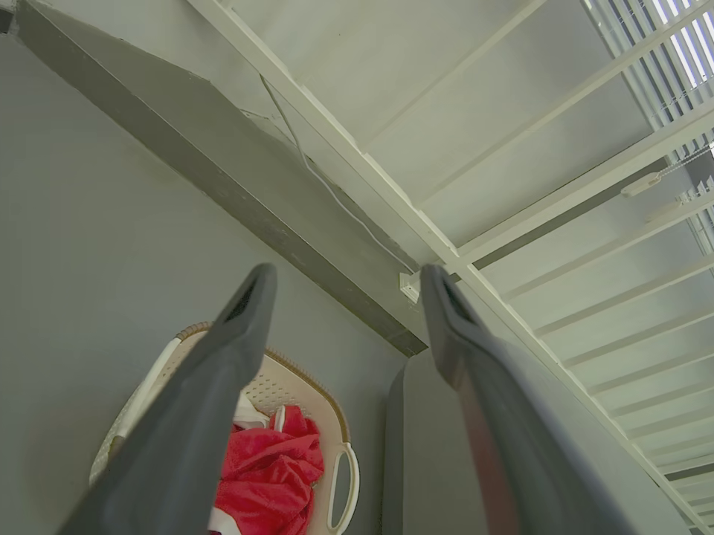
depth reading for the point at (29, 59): 56cm.
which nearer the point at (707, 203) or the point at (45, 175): The point at (45, 175).
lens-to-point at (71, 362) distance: 42cm.
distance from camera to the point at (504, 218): 114cm.
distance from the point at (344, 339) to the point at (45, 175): 63cm.
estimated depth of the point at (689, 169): 85cm.
